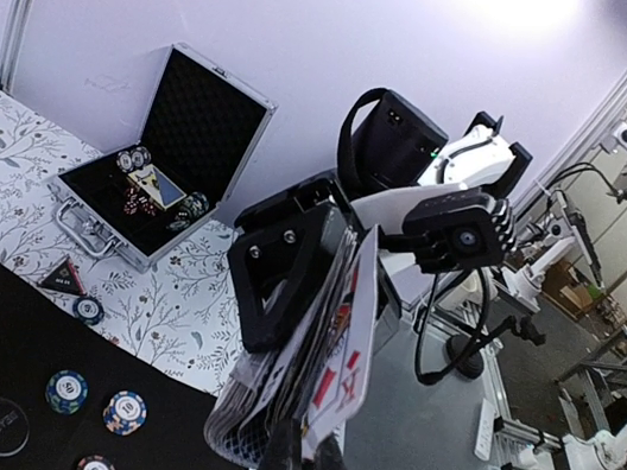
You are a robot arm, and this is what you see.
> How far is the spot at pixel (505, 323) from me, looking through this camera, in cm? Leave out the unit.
76.8
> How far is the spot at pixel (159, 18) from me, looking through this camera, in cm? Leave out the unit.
58.5
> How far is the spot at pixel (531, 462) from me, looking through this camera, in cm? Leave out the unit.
66.4
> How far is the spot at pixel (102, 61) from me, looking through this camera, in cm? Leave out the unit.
63.1
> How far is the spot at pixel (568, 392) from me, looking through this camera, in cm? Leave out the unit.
286.0
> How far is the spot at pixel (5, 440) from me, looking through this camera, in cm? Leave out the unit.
27.3
